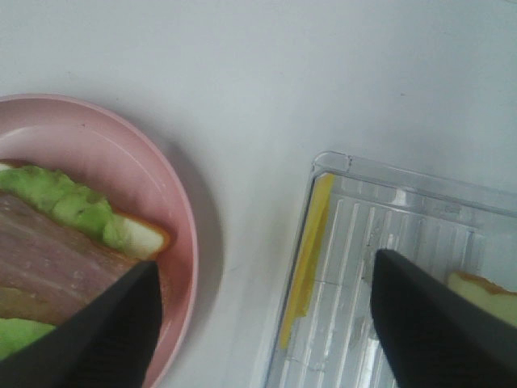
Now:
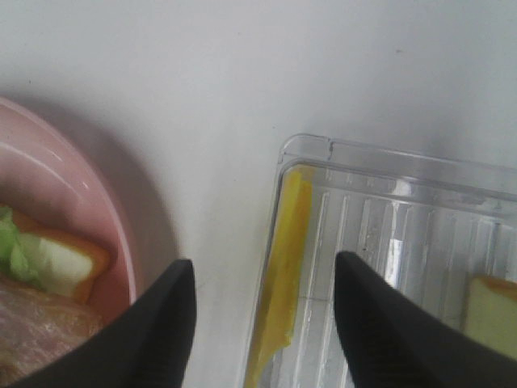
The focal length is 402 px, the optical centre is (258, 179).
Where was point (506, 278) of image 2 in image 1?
[477, 274]
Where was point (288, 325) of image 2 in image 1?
[306, 300]
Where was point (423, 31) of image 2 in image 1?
[421, 81]
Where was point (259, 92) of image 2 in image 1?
[293, 118]
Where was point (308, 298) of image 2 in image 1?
[321, 282]
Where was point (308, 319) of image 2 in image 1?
[321, 297]
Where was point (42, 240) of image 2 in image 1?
[125, 219]
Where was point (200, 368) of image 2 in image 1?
[235, 331]
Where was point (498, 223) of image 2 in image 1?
[472, 231]
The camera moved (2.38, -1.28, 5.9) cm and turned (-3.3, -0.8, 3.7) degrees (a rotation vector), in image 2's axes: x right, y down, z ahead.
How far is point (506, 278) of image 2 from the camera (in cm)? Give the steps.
Match in image 1: (477, 274)
Lens distortion: small
Without the rotation = (477, 274) rotated by (3.3, 0.8, -3.7) degrees = (487, 236)
Parallax in y = 236 - 278 = -42 px
Pixels from centre = 236 - 179 = 57 px
Depth = (focal length × move down - pixels from centre × move ahead) / parallax = (402 × (-1.28) - 57 × 5.9) / (-42) = (-514.56 - 336.3) / (-42) = -850.86 / (-42) = 20.3 cm
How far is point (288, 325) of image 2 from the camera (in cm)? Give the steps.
Match in image 1: (306, 300)
Lens distortion: small
Without the rotation = (306, 300) rotated by (3.3, 0.8, -3.7) degrees = (318, 272)
Parallax in y = 272 - 325 = -53 px
Pixels from centre = 272 - 179 = 93 px
Depth = (focal length × move down - pixels from centre × move ahead) / parallax = (402 × (-1.28) - 93 × 5.9) / (-53) = (-514.56 - 548.7) / (-53) = -1063.26 / (-53) = 20.1 cm
